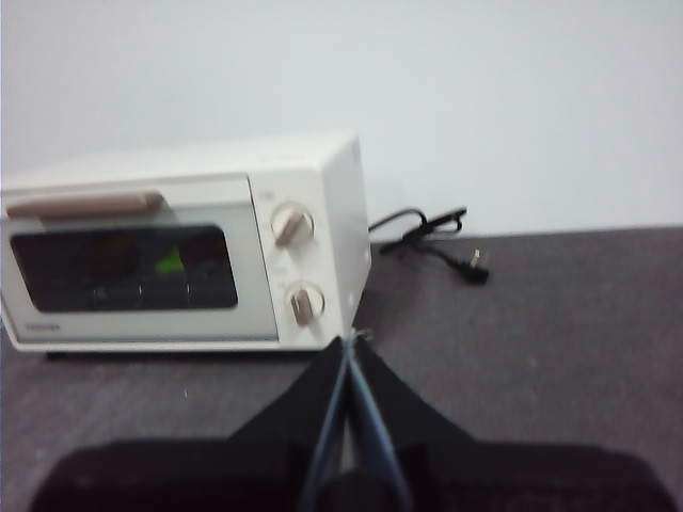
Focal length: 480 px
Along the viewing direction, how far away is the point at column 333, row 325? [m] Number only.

0.442

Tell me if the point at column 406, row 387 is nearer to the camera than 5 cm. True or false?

False.

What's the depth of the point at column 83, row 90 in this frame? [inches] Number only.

30.2

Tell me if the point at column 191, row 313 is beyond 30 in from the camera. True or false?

False.

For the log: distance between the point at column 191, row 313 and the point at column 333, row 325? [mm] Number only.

140

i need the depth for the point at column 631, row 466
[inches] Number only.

2.2

